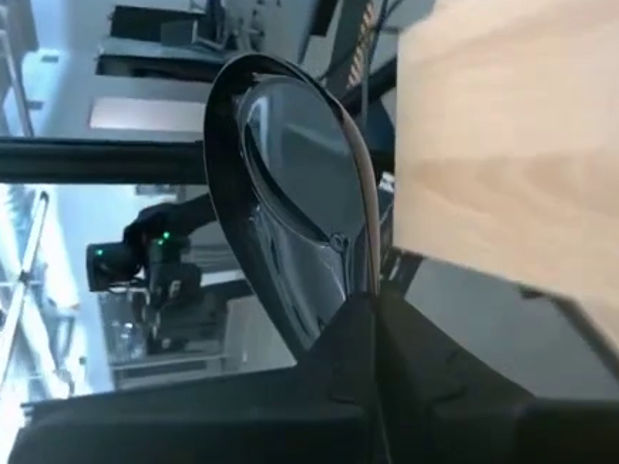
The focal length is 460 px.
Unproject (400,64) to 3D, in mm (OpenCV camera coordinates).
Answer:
(83, -152, 414)

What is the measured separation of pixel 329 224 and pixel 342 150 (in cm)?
2.1

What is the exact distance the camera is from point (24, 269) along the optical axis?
14.797 feet

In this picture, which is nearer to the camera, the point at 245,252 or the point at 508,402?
the point at 508,402

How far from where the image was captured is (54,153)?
1.407 ft

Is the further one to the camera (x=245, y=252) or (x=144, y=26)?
(x=144, y=26)

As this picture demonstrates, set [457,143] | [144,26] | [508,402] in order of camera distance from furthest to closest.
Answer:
1. [144,26]
2. [457,143]
3. [508,402]

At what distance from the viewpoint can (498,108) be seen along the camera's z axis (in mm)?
296

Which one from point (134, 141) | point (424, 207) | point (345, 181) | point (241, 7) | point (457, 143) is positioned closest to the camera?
point (345, 181)

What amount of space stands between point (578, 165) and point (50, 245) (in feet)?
16.92

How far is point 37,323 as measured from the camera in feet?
14.95

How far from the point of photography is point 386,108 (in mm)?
464

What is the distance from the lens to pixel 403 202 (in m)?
0.41

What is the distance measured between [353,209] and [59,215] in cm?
514.8

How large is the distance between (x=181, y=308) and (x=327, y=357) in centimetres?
60.1

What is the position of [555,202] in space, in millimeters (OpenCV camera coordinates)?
(141, -17, 258)

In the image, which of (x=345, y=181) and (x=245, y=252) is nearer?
(x=345, y=181)

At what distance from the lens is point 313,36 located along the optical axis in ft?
3.14

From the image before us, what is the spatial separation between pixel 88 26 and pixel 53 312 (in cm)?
286.6

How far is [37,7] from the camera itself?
4.57m

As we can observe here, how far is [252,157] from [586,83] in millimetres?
188

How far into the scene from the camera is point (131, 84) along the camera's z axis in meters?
4.98

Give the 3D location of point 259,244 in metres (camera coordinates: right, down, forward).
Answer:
(-0.017, 0.004, 0.164)
